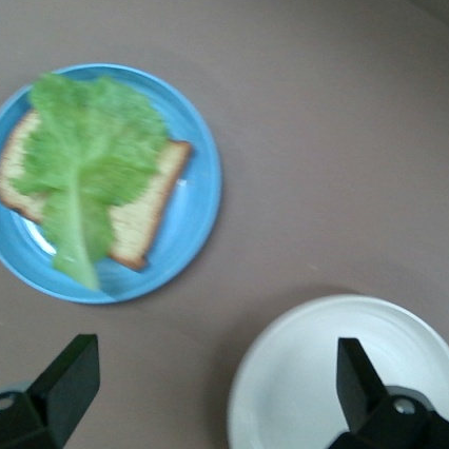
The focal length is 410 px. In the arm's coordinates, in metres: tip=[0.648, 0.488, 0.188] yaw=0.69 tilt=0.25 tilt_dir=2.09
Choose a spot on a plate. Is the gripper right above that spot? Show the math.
Plate: pixel (15, 238)
Going straight down, the gripper lands at: (225, 295)
Offset right in the picture ≈ -0.172 m
Offset up in the picture ≈ 0.050 m
Picture right, in the arm's axes = (cos(yaw), sin(yaw)) = (cos(0.69), sin(0.69)) = (0.771, 0.637)
Picture up, in the arm's axes = (-sin(yaw), cos(yaw)) = (-0.637, 0.771)
Move = offset right * picture right + offset up * picture up = -0.172 * (0.771, 0.637) + 0.050 * (-0.637, 0.771) = (-0.164, -0.071) m
Target = tip + move = (0.648, 0.488) + (-0.164, -0.071) = (0.484, 0.417) m
Length of the move = sqrt((-0.164)^2 + (-0.071)^2) = 0.179 m
Lined up (within 0.02 m)? 0.179 >= 0.02, so no
